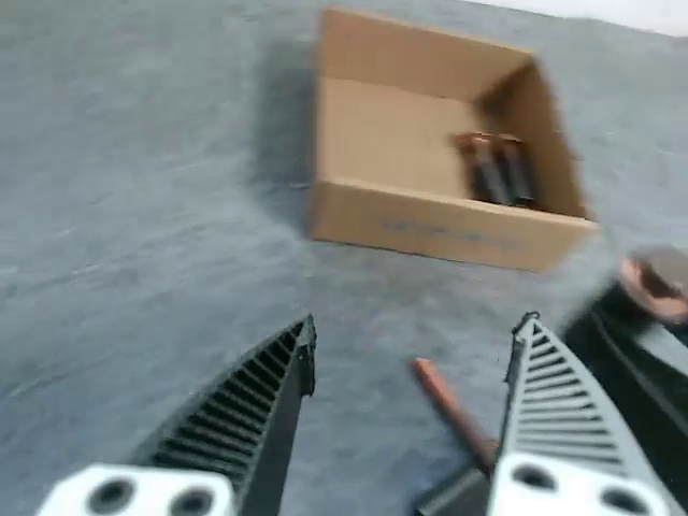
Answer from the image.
### How much distance lies between the spot at pixel <562, 444> and the spot at pixel <187, 330>, point to point? (in centimetres)
19.4

### Is the spot at pixel <458, 282> further back in the scene than the spot at pixel <545, 29>?
No.

### The spot at pixel <444, 368> from the spot at pixel <545, 29>, distance? (in centimetres)
37.5

### Tell me if the spot at pixel <562, 444> is farther away than the spot at pixel <444, 368>.
No.

### Which is the far one, the spot at pixel <187, 330> or the spot at pixel <584, 162>?
spot at pixel <584, 162>

### I'd like to know the distance between the spot at pixel <636, 319> and the spot at pixel <458, 282>. (in centimetres)
15.7

### depth of the spot at pixel <636, 319>
(in centimetres)
13.3

